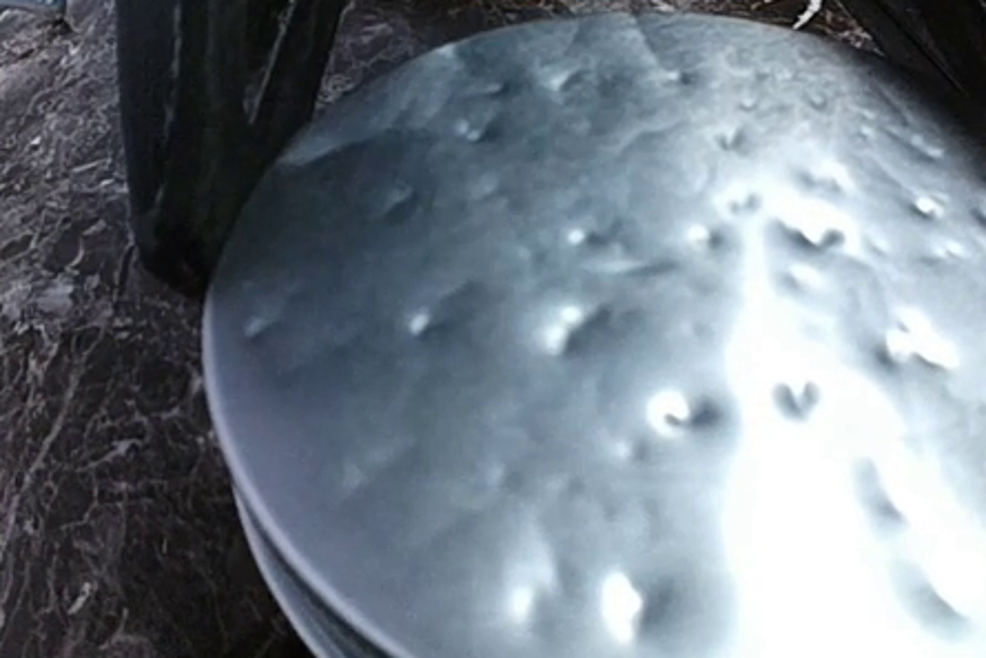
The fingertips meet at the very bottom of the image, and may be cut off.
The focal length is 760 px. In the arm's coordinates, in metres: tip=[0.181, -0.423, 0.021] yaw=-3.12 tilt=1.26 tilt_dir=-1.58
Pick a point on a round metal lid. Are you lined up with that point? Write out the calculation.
Round metal lid: pixel (681, 384)
Spot straight below the gripper: (619, 635)
Gap right in the picture ≈ -0.001 m
Gap up in the picture ≈ -0.004 m
Picture right, in the arm's axes = (cos(yaw), sin(yaw)) = (cos(-3.12), sin(-3.12)) = (-1.000, -0.022)
Picture up, in the arm's axes = (-sin(yaw), cos(yaw)) = (0.022, -1.000)
Move = gap right × picture right + gap up × picture up = -0.001 × (-1.000, -0.022) + (-0.004) × (0.022, -1.000) = (0.001, 0.004) m
New position = tip + move = (0.181, -0.423) + (0.001, 0.004) = (0.182, -0.419) m
Length of the move = √(0.001² + 0.004²) = 0.004 m
Lined up (within 0.02 m)? 0.004 < 0.02, so yes
